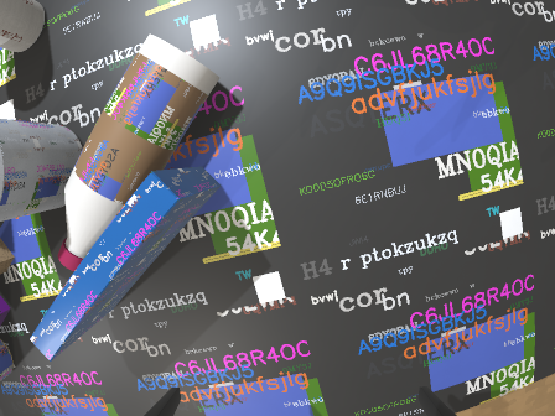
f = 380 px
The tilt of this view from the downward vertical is 8 deg.
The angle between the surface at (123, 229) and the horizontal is 0 deg.
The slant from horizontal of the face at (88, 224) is 33 deg.
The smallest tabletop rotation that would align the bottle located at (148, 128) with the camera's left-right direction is 57 deg.
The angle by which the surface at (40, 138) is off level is 90 deg.
